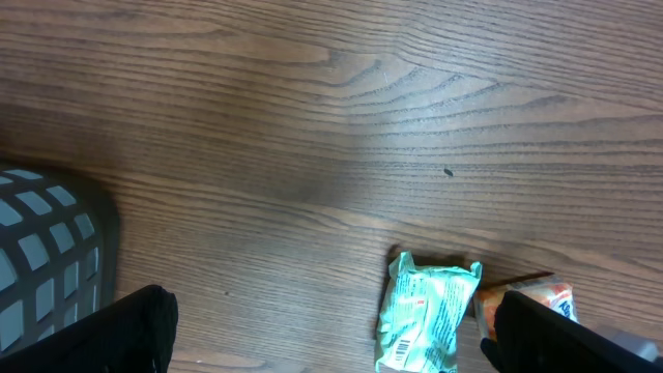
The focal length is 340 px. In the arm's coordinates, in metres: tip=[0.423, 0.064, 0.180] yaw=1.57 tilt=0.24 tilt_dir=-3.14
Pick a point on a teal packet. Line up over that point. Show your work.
Teal packet: at (429, 290)
Where the gripper would land: (332, 181)
Offset right in the image ≈ 0.079 m
Offset up in the image ≈ -0.083 m
Image right, in the arm's axes = (cos(yaw), sin(yaw)) = (cos(1.57), sin(1.57)) = (0.001, 1.000)
Image up, in the arm's axes = (-sin(yaw), cos(yaw)) = (-1.000, 0.001)
Move = offset right × image right + offset up × image up = 0.079 × (0.001, 1.000) + (-0.083) × (-1.000, 0.001) = (0.083, 0.079) m
New position = tip + move = (0.423, 0.064) + (0.083, 0.079) = (0.506, 0.143) m
Distance to move = √(0.083² + 0.079²) = 0.115 m
Already lined up (within 0.02 m)? 0.115 ≥ 0.02, so no
